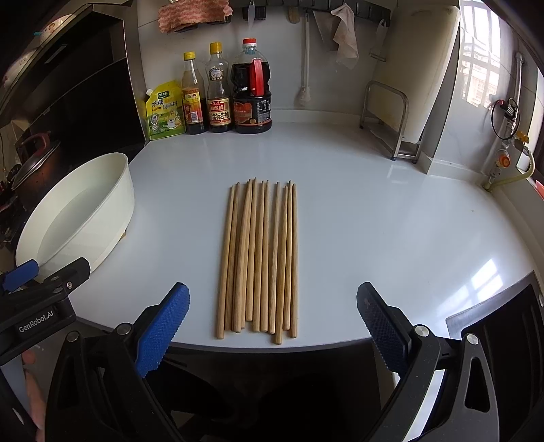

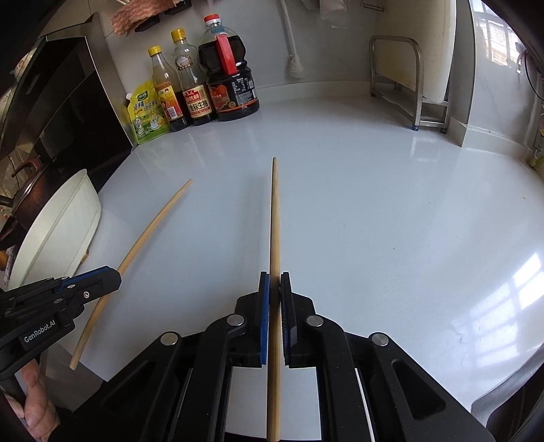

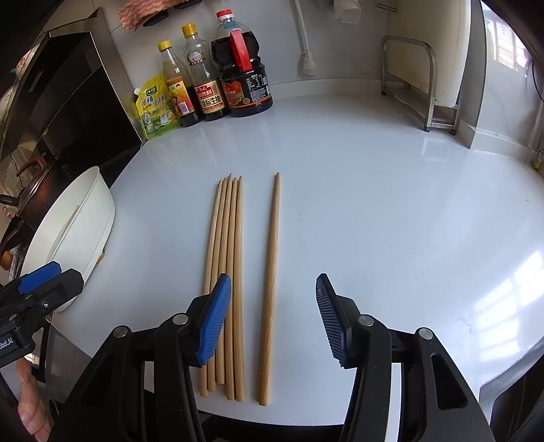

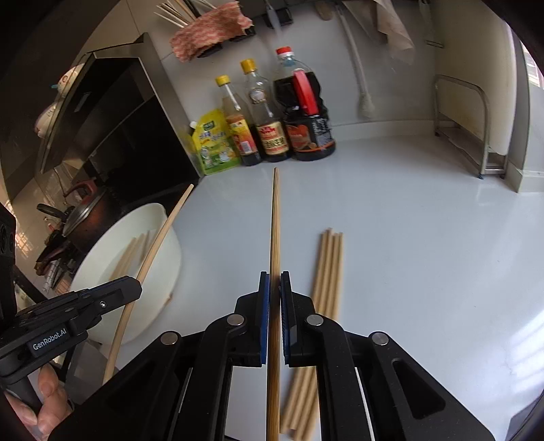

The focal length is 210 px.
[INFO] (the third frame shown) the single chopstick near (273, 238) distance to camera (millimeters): 193
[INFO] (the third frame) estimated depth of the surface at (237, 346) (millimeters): 139
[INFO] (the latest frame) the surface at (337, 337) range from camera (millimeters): 70
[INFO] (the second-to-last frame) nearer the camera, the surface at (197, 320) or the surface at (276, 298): surface at (197, 320)
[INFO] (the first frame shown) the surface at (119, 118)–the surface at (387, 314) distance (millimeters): 727
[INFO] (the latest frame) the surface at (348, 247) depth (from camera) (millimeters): 247
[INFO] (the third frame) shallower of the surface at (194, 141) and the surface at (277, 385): surface at (277, 385)
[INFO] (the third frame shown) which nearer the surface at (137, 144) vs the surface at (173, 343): surface at (173, 343)
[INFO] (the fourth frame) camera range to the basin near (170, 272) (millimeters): 274
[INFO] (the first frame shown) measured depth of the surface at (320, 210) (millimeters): 302
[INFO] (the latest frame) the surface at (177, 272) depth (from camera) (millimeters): 293
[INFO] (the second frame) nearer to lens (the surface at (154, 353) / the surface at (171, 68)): surface at (154, 353)
